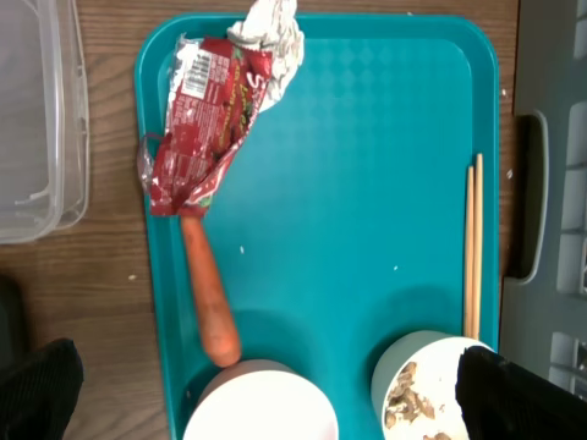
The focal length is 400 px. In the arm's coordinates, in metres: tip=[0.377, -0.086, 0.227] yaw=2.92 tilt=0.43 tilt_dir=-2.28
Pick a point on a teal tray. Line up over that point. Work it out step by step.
Teal tray: at (338, 205)
Where the gripper would land: (209, 239)
Error right in the image: about 0.109 m
Error up in the image: about 0.027 m
Image right, in the arm's axes = (cos(yaw), sin(yaw)) = (cos(2.92), sin(2.92)) = (-0.976, 0.220)
Image up, in the arm's axes = (-sin(yaw), cos(yaw)) = (-0.220, -0.976)
Move = error right * image right + error up * image up = 0.109 * (-0.976, 0.220) + 0.027 * (-0.220, -0.976) = (-0.112, -0.002) m
Target = tip + move = (0.377, -0.086) + (-0.112, -0.002) = (0.265, -0.088) m
Distance to move = sqrt((-0.112)^2 + (-0.002)^2) = 0.112 m
Lined up before the move (within 0.02 m)? 0.112 >= 0.02, so no
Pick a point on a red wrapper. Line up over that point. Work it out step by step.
Red wrapper: at (226, 72)
Where the gripper would land: (209, 239)
Error right in the image: about 0.010 m
Error up in the image: about 0.122 m
Image right, in the arm's axes = (cos(yaw), sin(yaw)) = (cos(2.92), sin(2.92)) = (-0.976, 0.220)
Image up, in the arm's axes = (-sin(yaw), cos(yaw)) = (-0.220, -0.976)
Move = error right * image right + error up * image up = 0.010 * (-0.976, 0.220) + 0.122 * (-0.220, -0.976) = (-0.037, -0.117) m
Target = tip + move = (0.377, -0.086) + (-0.037, -0.117) = (0.340, -0.203) m
Distance to move = sqrt((-0.037)^2 + (-0.117)^2) = 0.123 m
Lined up before the move (within 0.02 m)? 0.123 >= 0.02, so no
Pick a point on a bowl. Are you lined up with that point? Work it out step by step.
Bowl: at (262, 403)
Where the gripper would land: (209, 239)
Error right in the image: about 0.037 m
Error up in the image: about -0.122 m
Image right, in the arm's axes = (cos(yaw), sin(yaw)) = (cos(2.92), sin(2.92)) = (-0.976, 0.220)
Image up, in the arm's axes = (-sin(yaw), cos(yaw)) = (-0.220, -0.976)
Move = error right * image right + error up * image up = 0.037 * (-0.976, 0.220) + (-0.122) * (-0.220, -0.976) = (-0.009, 0.127) m
Target = tip + move = (0.377, -0.086) + (-0.009, 0.127) = (0.368, 0.041) m
Distance to move = sqrt((-0.009)^2 + 0.127^2) = 0.127 m
Lined up (within 0.02 m)? 0.127 >= 0.02, so no
